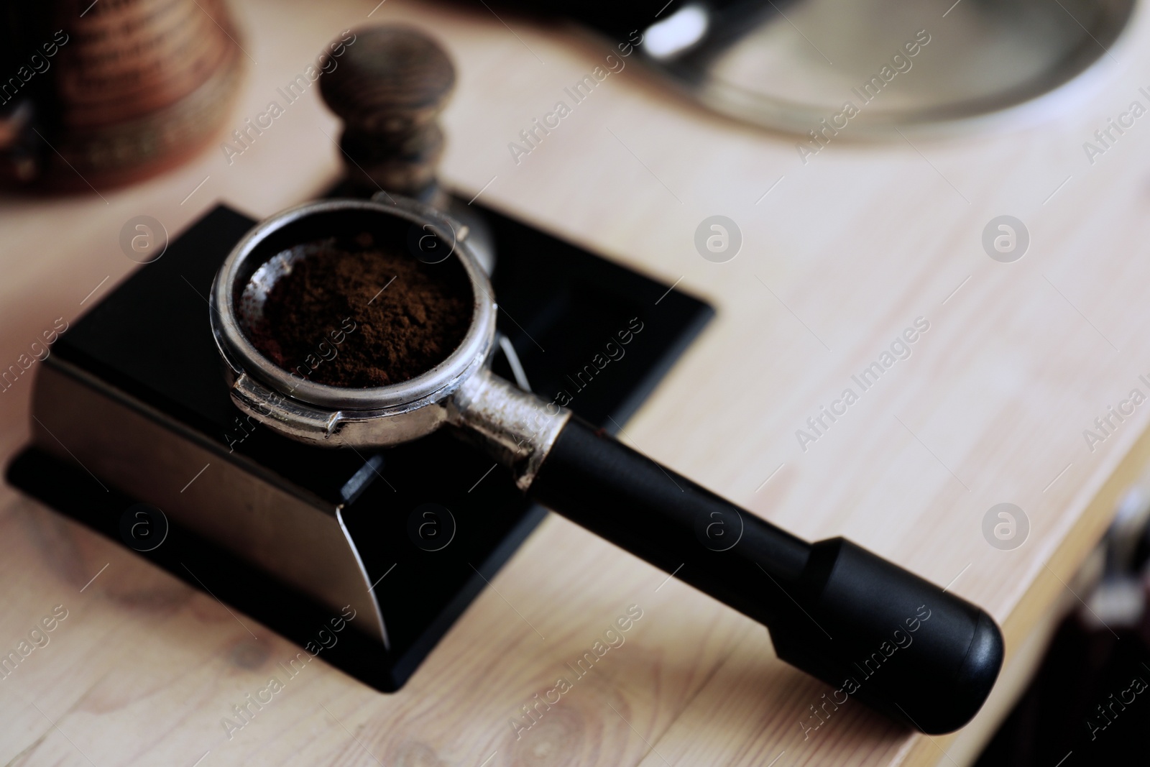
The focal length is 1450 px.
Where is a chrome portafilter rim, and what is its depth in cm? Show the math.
Position in the image: (325, 399)
Endpoints: (213, 333), (494, 339)
Apparent size = √((494 - 213)² + (339 - 333)²) = 281 px
Physical size ≈ 6.5 cm
Depth = focal length × physical size / apparent size = 1450 × 6.5 / 281 = 33.5 cm
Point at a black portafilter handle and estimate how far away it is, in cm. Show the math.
Position in the image: (787, 582)
Endpoints: (545, 458), (987, 692)
Apparent size = √((987 - 545)² + (692 - 458)²) = 500 px
Physical size ≈ 11.9 cm
Depth = focal length × physical size / apparent size = 1450 × 11.9 / 500 = 34.5 cm
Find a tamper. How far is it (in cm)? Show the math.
Position in the image: (398, 121)
Endpoints: (361, 29), (488, 272)
Apparent size = √((488 - 361)² + (272 - 29)²) = 274 px
Physical size ≈ 7.7 cm
Depth = focal length × physical size / apparent size = 1450 × 7.7 / 274 = 40.7 cm
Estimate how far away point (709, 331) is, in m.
0.45
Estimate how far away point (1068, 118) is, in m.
0.51
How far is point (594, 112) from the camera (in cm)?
51.0
